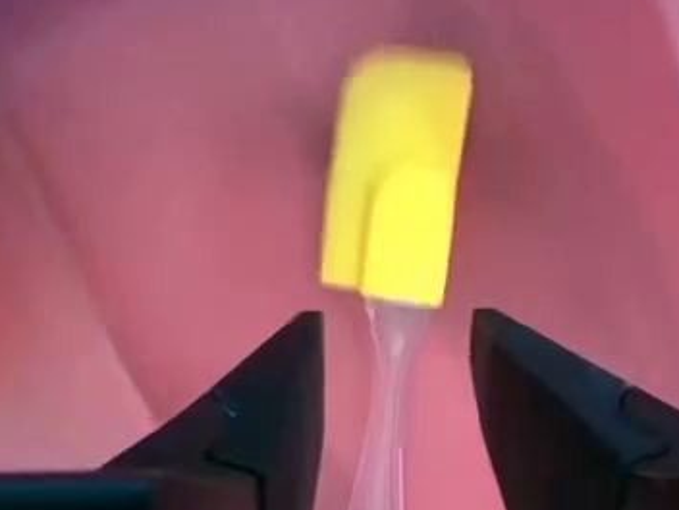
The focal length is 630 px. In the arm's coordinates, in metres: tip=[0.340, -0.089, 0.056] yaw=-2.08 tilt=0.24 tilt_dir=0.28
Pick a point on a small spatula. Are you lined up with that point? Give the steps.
Small spatula: pixel (394, 182)
Going straight down, the gripper lands at: (423, 282)
Gap right in the picture ≈ -0.007 m
Gap up in the picture ≈ 0.023 m
Picture right, in the arm's axes = (cos(yaw), sin(yaw)) = (cos(-2.08), sin(-2.08)) = (-0.487, -0.873)
Picture up, in the arm's axes = (-sin(yaw), cos(yaw)) = (0.873, -0.487)
Move = gap right × picture right + gap up × picture up = -0.007 × (-0.487, -0.873) + 0.023 × (0.873, -0.487) = (0.023, -0.005) m
New position = tip + move = (0.340, -0.089) + (0.023, -0.005) = (0.363, -0.094) m
Distance to move = √(0.023² + (-0.005)²) = 0.024 m
Lined up (within 0.02 m)? 0.024 ≥ 0.02, so no
